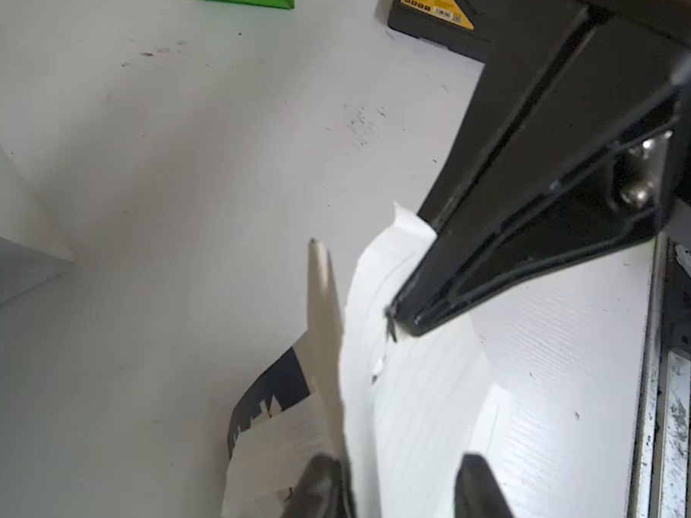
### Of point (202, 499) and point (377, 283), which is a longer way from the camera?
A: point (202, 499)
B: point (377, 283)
A: point (202, 499)

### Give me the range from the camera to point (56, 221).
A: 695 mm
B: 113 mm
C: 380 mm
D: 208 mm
C: 380 mm

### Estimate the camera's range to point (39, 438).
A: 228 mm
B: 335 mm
B: 335 mm

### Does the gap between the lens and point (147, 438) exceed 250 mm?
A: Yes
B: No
A: Yes

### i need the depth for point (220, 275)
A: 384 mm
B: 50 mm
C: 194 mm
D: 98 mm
A: 384 mm

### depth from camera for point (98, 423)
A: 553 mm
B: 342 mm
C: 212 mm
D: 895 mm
B: 342 mm

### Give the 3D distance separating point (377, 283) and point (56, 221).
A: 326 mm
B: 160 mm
A: 326 mm

